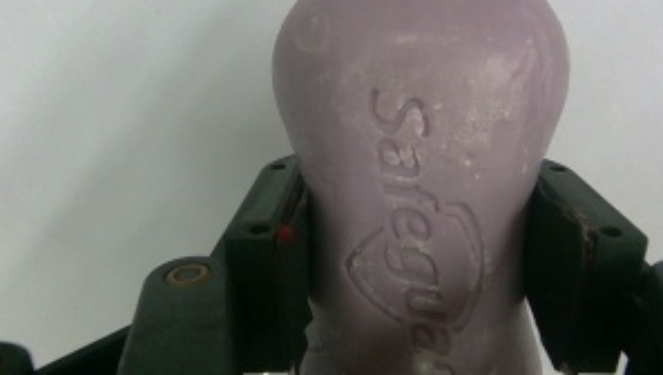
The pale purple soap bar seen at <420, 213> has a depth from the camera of 6.9 cm.
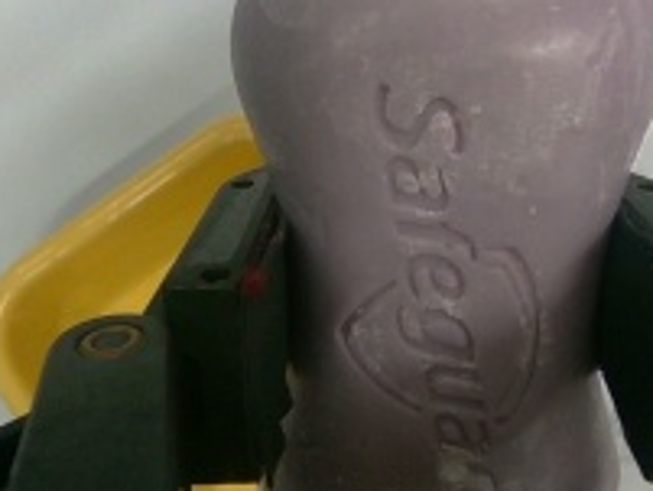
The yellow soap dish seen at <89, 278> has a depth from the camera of 17.7 cm.
